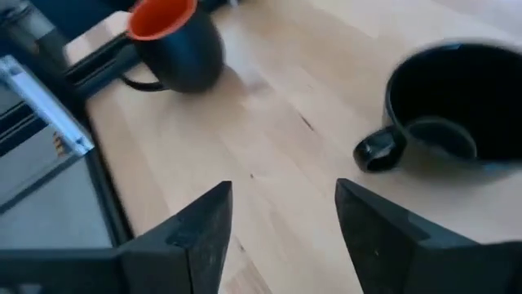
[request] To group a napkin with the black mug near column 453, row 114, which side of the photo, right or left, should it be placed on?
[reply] Right.
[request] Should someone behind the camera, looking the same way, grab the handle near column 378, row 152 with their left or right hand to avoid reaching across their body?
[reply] Right.
